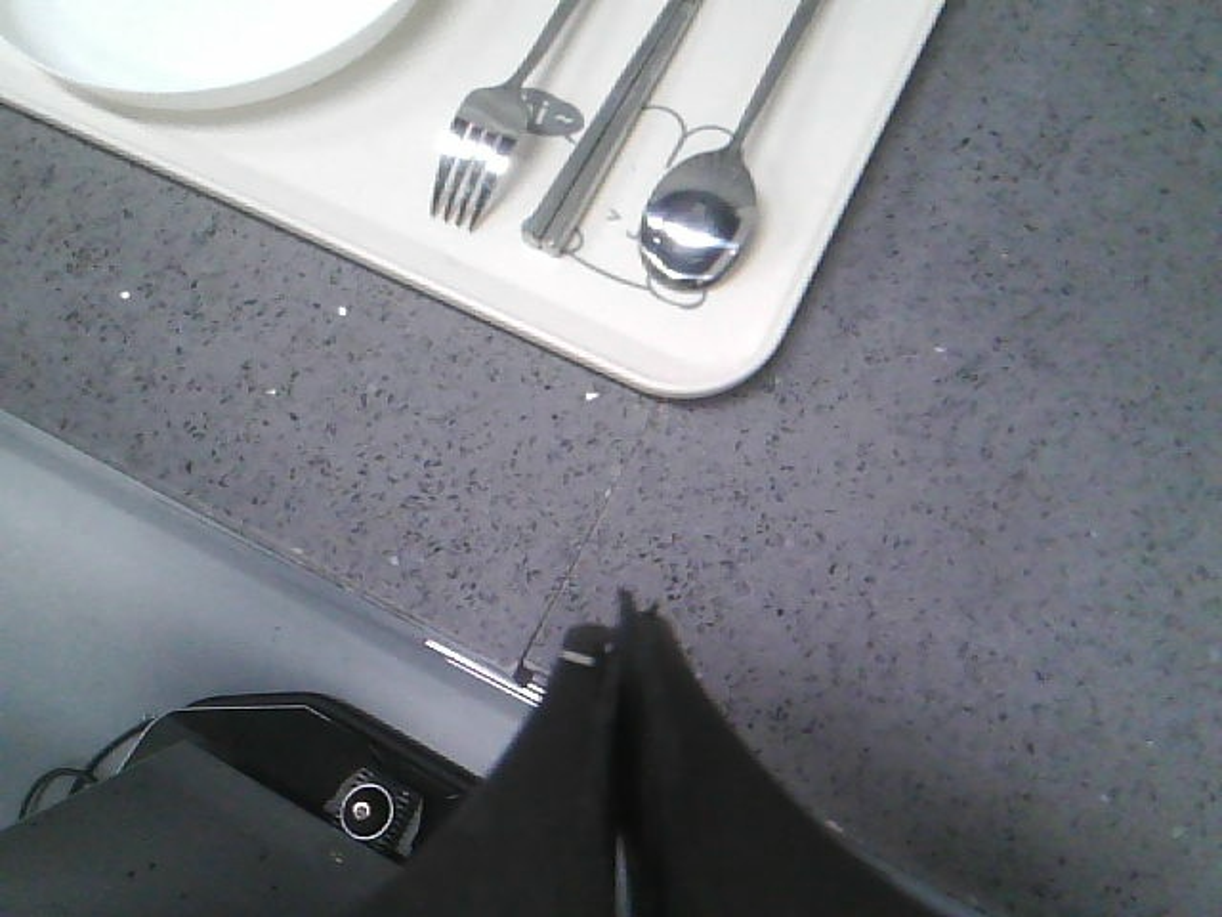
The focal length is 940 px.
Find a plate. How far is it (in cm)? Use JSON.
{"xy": [138, 52], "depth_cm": 34.9}
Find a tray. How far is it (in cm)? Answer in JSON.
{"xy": [333, 161], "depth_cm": 33.2}
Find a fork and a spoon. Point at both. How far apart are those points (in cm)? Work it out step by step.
Fork: at (489, 123), depth ≈ 32.4 cm
Spoon: at (701, 211), depth ≈ 31.3 cm
Difference in the image plane ≈ 7.9 cm
Depth difference = 32.4 - 31.3 = 1.1 cm
Distance = sqrt(difference in the image plane^2 + depth difference^2) = sqrt(7.9^2 + 1.1^2) = 8.0 cm
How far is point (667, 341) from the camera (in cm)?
30.5
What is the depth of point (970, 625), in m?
0.27
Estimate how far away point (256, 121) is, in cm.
33.9
